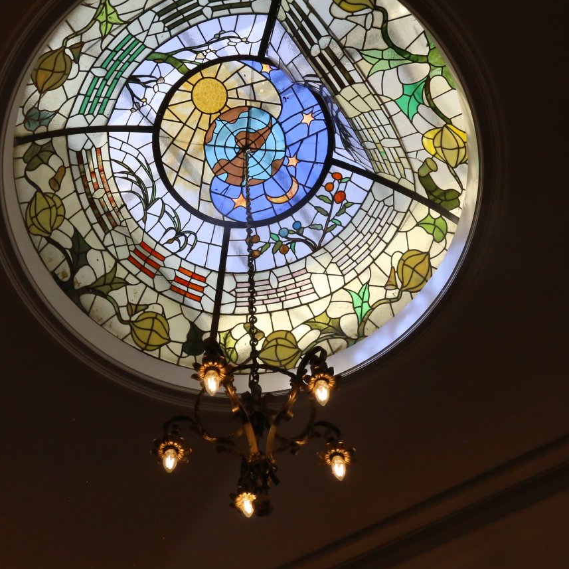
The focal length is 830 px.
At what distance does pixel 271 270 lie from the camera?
6.18 meters

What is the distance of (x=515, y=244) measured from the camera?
5.17 m

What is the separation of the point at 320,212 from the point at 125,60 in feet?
5.73

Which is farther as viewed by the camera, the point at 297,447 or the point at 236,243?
the point at 236,243

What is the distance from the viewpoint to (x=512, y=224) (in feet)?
16.8

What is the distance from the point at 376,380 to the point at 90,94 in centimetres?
272

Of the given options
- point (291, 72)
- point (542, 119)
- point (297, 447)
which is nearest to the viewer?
point (297, 447)

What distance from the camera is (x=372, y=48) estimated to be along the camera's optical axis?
5418 mm

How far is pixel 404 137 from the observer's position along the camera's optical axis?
5.69 m

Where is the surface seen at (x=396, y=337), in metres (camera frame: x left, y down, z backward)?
(-0.73, 0.34, -5.46)

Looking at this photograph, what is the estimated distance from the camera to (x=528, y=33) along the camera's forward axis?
15.0ft

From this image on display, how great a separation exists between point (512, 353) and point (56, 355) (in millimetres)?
2992

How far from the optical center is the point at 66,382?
219 inches

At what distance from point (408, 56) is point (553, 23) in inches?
41.1

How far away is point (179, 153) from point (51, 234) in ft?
3.55

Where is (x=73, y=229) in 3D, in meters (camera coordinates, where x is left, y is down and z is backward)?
(1.48, -0.39, -5.76)

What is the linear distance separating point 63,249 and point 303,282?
1.74 meters

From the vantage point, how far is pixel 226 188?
608 centimetres

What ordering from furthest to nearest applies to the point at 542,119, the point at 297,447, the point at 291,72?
the point at 291,72
the point at 542,119
the point at 297,447

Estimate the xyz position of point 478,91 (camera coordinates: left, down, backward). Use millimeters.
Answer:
(-1116, -1110, -4795)

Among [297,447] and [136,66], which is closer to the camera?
[297,447]

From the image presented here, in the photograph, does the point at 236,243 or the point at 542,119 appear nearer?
the point at 542,119

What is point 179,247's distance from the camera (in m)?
6.11
